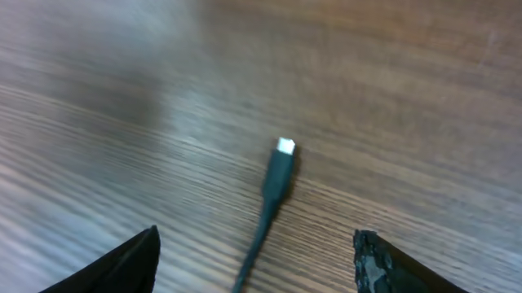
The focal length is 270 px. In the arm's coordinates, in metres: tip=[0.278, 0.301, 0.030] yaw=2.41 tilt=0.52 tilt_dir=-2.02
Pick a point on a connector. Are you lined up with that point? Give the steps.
Connector: at (285, 147)
Where the gripper would land: (270, 221)
Gap right in the image ≈ 0.007 m
Gap up in the image ≈ 0.037 m
Image right, in the arm's axes = (cos(yaw), sin(yaw)) = (cos(2.41), sin(2.41)) = (-0.744, 0.668)
Image up, in the arm's axes = (-sin(yaw), cos(yaw)) = (-0.668, -0.744)
Move = gap right × image right + gap up × image up = 0.007 × (-0.744, 0.668) + 0.037 × (-0.668, -0.744) = (-0.030, -0.023) m
New position = tip + move = (0.278, 0.301) + (-0.030, -0.023) = (0.248, 0.278) m
Distance to move = √((-0.030)² + (-0.023)²) = 0.038 m
Lined up (within 0.02 m)? 0.038 ≥ 0.02, so no
